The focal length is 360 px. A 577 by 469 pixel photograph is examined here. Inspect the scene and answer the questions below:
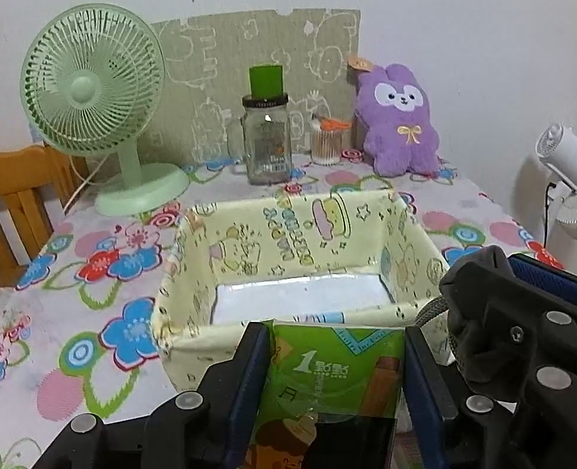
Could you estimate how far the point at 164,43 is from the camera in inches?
22.41

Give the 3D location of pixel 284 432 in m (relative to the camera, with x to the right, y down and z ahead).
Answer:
(-0.003, 0.063, 0.105)

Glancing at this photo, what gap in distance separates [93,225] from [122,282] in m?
0.179

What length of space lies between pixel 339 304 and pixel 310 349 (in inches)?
8.95

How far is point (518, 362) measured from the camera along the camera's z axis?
0.090m

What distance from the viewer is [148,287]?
0.384 meters

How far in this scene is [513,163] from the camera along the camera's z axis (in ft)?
2.523

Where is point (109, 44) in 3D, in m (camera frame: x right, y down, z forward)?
(-0.230, -0.233, 0.369)

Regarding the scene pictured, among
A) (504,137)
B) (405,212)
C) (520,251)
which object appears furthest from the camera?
(504,137)

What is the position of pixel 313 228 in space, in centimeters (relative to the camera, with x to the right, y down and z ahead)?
(2.3, -0.5, 33.5)

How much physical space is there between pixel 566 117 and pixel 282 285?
34.70 inches

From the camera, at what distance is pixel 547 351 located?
2.48 inches

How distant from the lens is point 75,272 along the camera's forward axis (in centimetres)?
41.5

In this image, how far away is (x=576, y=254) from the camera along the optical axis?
0.992m

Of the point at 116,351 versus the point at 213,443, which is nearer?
the point at 213,443

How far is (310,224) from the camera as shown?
0.333 m

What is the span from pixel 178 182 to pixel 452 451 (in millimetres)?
584

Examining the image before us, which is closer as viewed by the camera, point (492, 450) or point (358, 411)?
point (492, 450)

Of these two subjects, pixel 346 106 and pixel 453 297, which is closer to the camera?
pixel 453 297

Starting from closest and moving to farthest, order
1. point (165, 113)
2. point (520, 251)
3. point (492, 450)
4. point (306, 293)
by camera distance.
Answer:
point (492, 450) < point (306, 293) < point (520, 251) < point (165, 113)

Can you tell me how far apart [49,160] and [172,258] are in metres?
0.549

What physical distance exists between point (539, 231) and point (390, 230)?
0.697 meters

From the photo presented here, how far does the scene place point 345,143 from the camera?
27.80 inches
